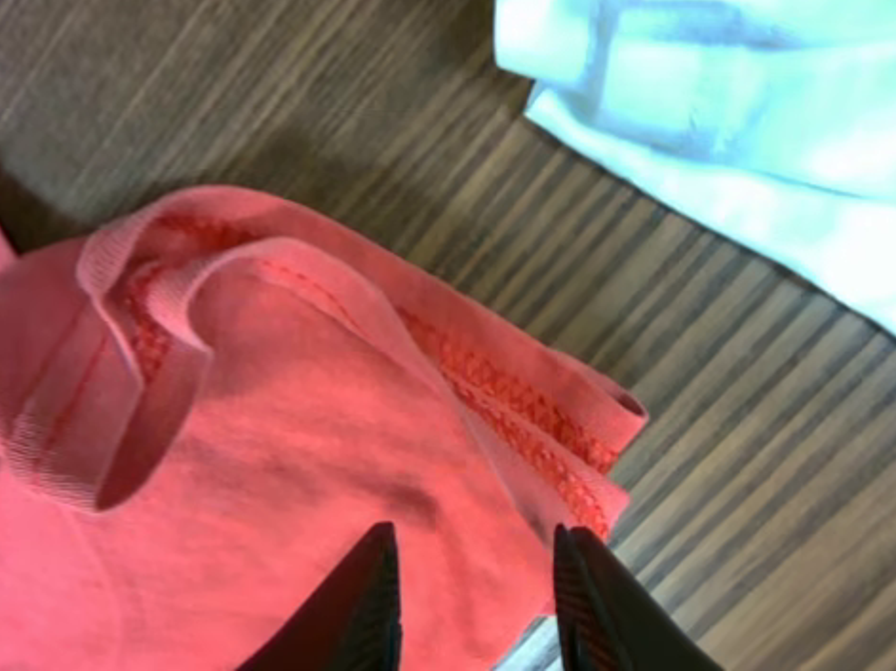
After going 0.05 metres forward, am I still short of the white garment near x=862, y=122?
=> No
Which horizontal and vertical shift centers the end effector on the white garment? Roughly is fine.
=> Right by 0.06 metres / up by 0.06 metres
The red cloth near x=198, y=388, left of the hand or right of it?
=> Left
To line the tool tip up with the red cloth, do you move up or down in the image?
=> Up
